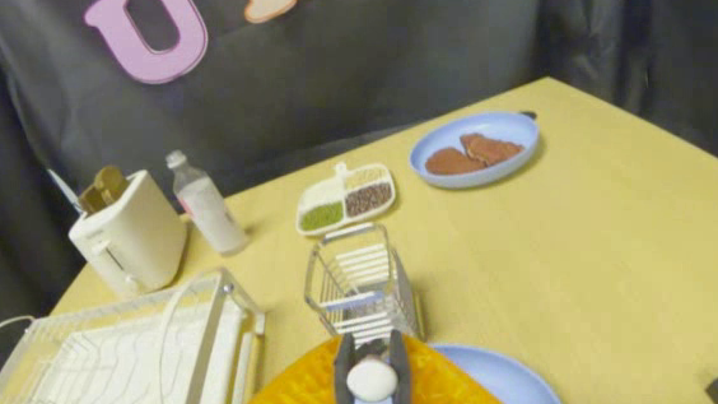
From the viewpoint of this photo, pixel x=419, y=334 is 37.9 centimeters away.
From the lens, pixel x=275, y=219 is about 73.7 centimeters away.
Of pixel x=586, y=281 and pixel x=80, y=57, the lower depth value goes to pixel x=586, y=281.
